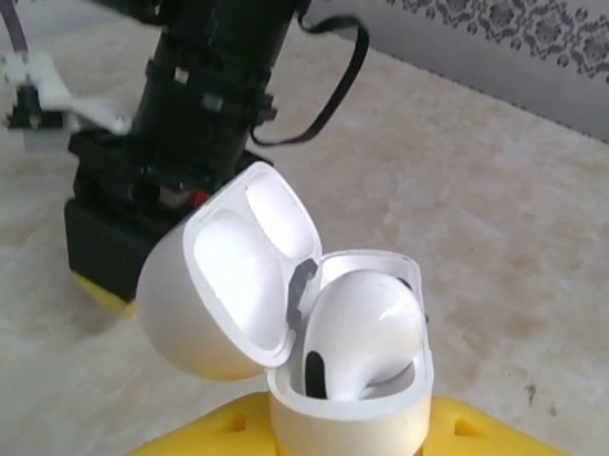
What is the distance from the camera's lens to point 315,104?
606mm

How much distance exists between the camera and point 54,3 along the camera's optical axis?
0.645 m

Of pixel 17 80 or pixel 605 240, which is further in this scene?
pixel 605 240

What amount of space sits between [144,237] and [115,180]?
0.098 feet

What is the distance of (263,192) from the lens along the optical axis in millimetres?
102

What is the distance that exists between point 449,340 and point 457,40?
19.63 inches

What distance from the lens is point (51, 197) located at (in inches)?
17.24

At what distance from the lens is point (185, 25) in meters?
0.273

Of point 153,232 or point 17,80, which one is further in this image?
point 17,80

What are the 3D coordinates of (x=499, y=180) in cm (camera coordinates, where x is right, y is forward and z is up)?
(17.8, 53.6, 4.3)

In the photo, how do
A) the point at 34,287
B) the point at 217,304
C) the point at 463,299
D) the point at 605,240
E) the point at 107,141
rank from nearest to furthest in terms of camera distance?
1. the point at 217,304
2. the point at 107,141
3. the point at 34,287
4. the point at 463,299
5. the point at 605,240

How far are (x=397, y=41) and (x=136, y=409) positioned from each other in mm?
633

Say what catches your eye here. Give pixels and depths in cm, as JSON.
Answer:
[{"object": "white charging case", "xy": [344, 455], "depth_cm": 6.9}]

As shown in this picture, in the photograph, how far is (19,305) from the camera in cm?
35.7

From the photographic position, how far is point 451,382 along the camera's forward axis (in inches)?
13.75

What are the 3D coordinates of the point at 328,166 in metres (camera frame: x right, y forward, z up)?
(0.021, 0.516, 0.053)

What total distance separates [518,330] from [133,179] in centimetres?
26.2

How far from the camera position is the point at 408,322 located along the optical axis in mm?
74
